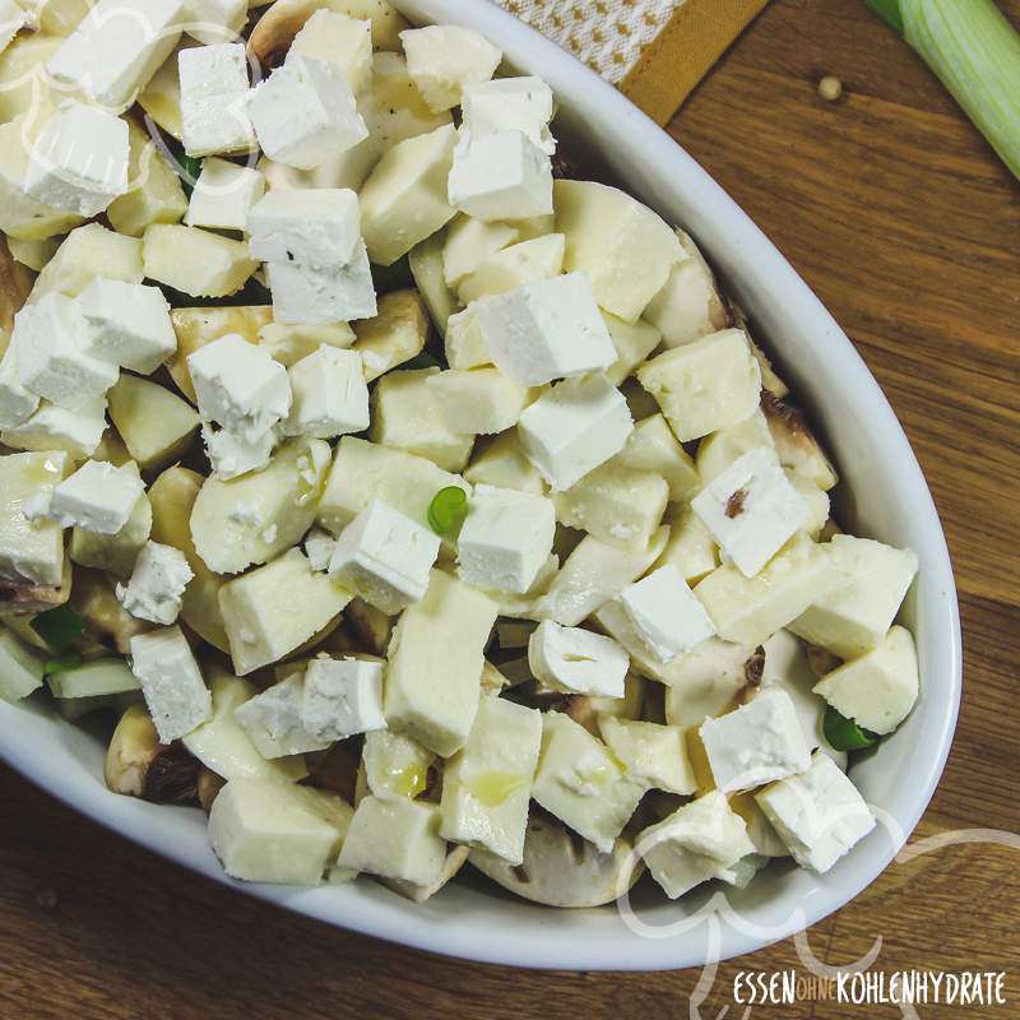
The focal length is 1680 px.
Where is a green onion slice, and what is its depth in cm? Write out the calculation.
Pixel: (845, 732)
Edges: (823, 721), (870, 745)
Size in pixels = sqrt((870 - 823)**2 + (745 - 721)**2) = 53 px
Physical size ~ 1.1 cm
Distance from the camera = focal length * physical size / size in pixels = 1680 * 1.1 / 53 = 34.9 cm
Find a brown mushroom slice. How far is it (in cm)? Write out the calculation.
Pixel: (562, 867)
Edges: (468, 858), (640, 874)
Size in pixels = sqrt((640 - 468)**2 + (874 - 858)**2) = 173 px
Physical size ~ 3.6 cm
Distance from the camera = focal length * physical size / size in pixels = 1680 * 3.6 / 173 = 35.0 cm
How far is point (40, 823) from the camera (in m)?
0.401
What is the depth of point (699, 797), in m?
0.349
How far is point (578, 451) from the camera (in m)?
0.330
